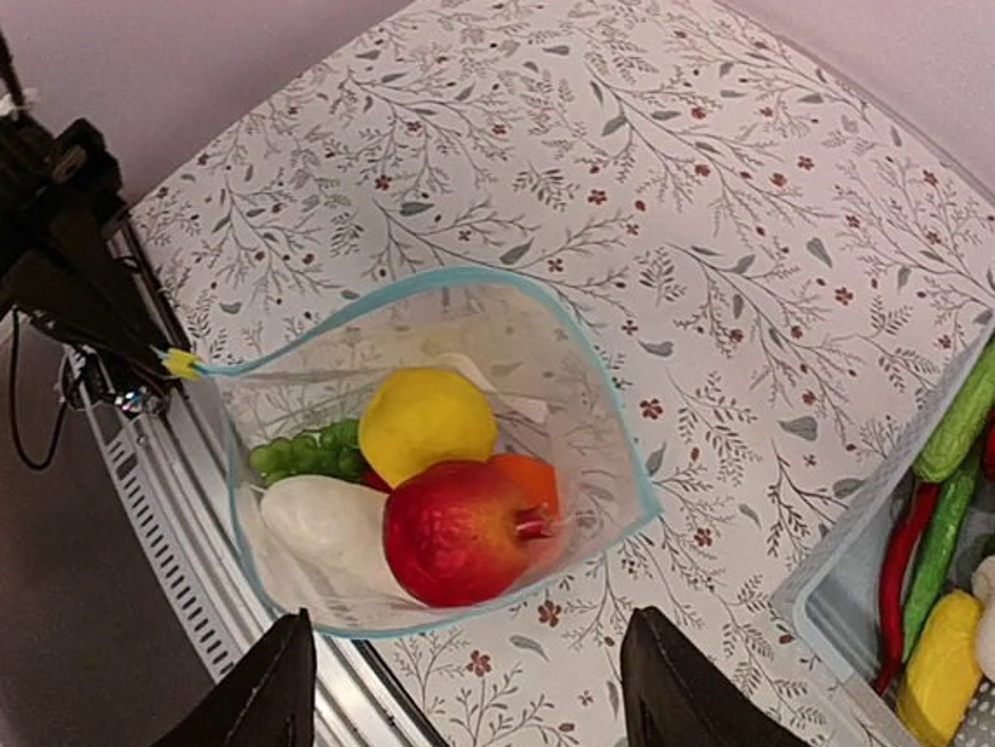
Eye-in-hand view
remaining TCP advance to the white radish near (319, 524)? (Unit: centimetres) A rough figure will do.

16 centimetres.

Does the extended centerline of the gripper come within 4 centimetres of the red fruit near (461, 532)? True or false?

False.

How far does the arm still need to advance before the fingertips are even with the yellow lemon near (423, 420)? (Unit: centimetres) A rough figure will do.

20 centimetres.

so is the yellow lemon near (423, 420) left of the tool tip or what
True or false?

True.

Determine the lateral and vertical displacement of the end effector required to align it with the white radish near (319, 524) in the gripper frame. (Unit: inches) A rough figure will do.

3 inches left / 5 inches down.

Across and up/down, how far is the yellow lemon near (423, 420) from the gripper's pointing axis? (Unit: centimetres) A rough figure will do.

2 centimetres left / 8 centimetres down.

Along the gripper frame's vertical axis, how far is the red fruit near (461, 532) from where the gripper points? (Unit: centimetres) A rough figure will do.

9 centimetres down.

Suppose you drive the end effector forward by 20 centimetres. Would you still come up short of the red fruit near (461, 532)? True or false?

False.

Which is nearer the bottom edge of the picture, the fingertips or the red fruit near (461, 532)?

The fingertips.

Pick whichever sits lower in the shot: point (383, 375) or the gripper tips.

The gripper tips.

